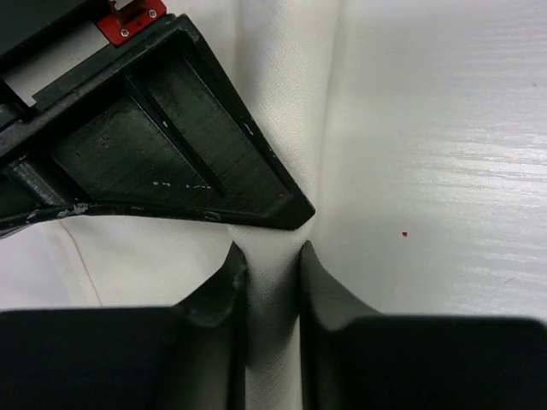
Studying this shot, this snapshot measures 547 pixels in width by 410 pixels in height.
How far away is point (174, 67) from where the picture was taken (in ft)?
0.349

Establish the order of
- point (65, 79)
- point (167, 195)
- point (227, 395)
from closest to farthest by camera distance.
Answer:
1. point (227, 395)
2. point (65, 79)
3. point (167, 195)

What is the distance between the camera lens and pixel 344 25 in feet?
0.491

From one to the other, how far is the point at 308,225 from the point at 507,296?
7.9cm

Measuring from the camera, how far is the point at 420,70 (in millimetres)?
137

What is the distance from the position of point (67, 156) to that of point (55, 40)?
0.032m

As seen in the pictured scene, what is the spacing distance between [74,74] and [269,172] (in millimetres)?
65

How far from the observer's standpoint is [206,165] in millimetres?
114

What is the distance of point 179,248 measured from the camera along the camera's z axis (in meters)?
0.181

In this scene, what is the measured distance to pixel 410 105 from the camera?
138 millimetres

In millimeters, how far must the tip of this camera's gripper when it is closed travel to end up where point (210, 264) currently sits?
42

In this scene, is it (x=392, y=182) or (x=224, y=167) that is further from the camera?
(x=392, y=182)

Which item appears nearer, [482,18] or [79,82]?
[79,82]

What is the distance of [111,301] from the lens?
199mm

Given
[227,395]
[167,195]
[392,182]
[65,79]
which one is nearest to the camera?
[227,395]

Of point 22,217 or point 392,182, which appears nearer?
point 22,217

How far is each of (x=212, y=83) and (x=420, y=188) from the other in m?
0.089

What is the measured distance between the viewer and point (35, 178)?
0.091 meters

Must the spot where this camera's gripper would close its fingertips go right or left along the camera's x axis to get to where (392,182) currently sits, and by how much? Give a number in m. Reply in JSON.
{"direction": "right", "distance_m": 0.049}

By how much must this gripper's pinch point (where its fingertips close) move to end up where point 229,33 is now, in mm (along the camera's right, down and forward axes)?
(-23, -108, 22)

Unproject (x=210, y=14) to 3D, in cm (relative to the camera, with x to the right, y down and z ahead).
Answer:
(-3.6, -10.2, 17.7)

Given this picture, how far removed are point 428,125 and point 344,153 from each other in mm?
35

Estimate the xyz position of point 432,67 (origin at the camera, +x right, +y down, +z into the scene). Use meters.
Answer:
(0.062, -0.057, 0.135)

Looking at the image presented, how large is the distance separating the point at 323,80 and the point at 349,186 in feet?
0.155

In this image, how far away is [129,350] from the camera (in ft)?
0.105

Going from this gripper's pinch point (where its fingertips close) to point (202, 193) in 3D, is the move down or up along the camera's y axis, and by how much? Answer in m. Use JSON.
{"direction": "up", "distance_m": 0.023}

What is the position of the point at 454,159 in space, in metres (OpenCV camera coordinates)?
(0.069, -0.019, 0.131)
